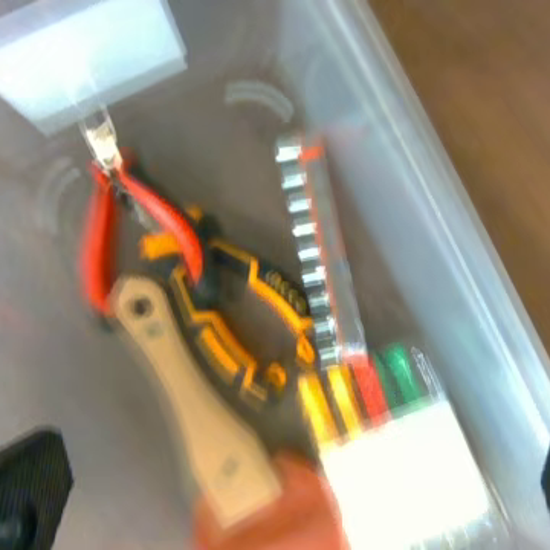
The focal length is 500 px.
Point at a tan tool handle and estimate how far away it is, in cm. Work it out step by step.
Position in the image: (232, 471)
Endpoints: (137, 279), (254, 512)
Size in the image = √((254 − 137)² + (512 − 279)²) = 261 px
Actual size ≈ 12.6 cm
Distance from the camera = focal length × actual size / size in the image = 500 × 12.6 / 261 = 24.1 cm
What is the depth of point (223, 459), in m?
0.237
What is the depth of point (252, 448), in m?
0.238
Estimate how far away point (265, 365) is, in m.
0.249
